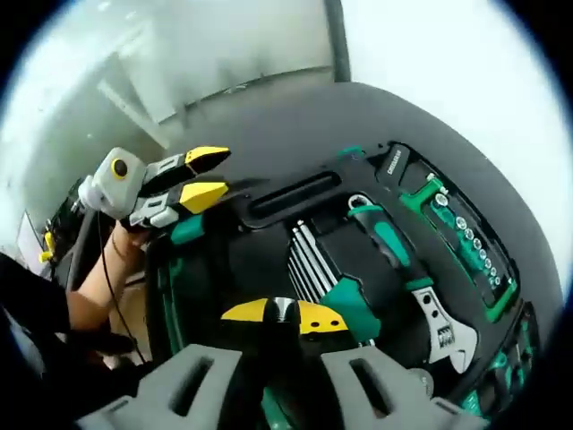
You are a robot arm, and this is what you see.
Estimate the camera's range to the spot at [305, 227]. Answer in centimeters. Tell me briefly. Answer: The camera is 16.7 centimeters from the spot at [305, 227].
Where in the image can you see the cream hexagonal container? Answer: I can't answer that: there isn't a cream hexagonal container in the photo.
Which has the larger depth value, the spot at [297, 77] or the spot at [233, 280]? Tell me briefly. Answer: The spot at [297, 77] is more distant.
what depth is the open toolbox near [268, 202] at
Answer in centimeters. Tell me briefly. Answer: 19.2 centimeters.
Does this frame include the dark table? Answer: Yep
